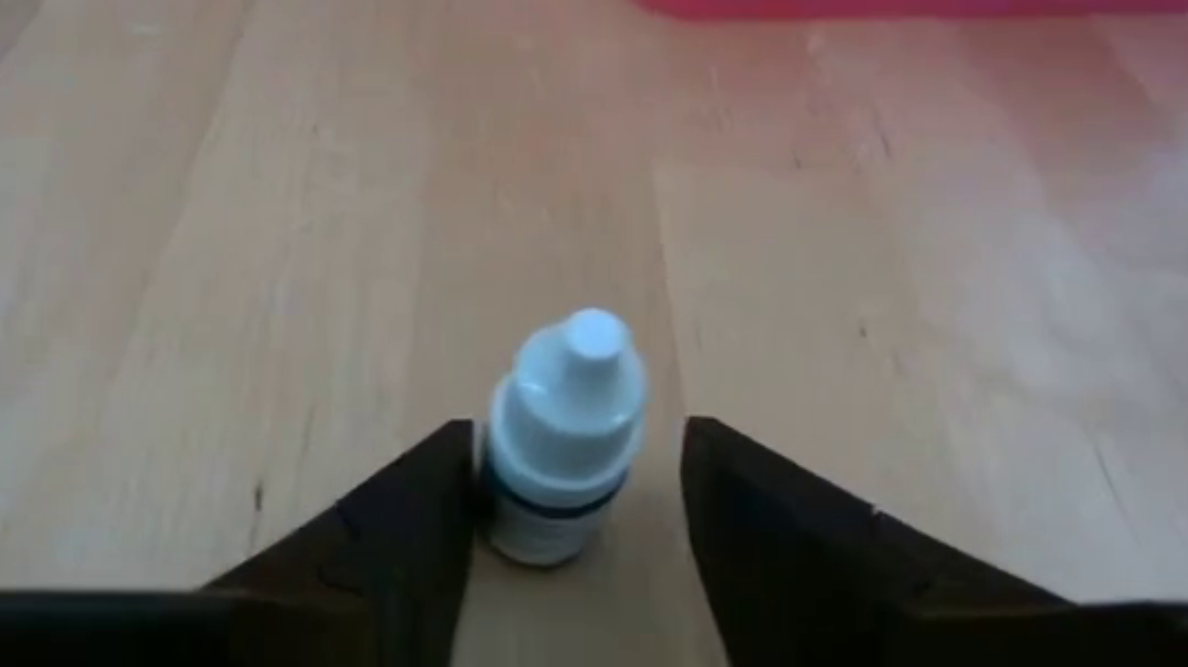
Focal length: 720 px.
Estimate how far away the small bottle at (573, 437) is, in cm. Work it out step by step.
True span ≈ 1.7 cm
Edges: (489, 428), (638, 445)
Span in pixels = √((638 − 489)² + (445 − 428)²) = 150 px
Depth = focal length × true span / span in pixels = 720 × 1.7 / 150 = 8.2 cm
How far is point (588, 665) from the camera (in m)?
0.098
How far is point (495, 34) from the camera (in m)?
0.179
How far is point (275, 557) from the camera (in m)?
0.064
